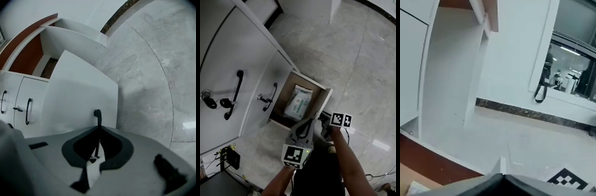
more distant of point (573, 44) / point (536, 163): point (573, 44)
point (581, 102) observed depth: 1.41 m
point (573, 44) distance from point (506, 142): 1.60 m
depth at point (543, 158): 0.67 m
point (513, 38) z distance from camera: 1.28 m
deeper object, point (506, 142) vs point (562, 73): point (562, 73)
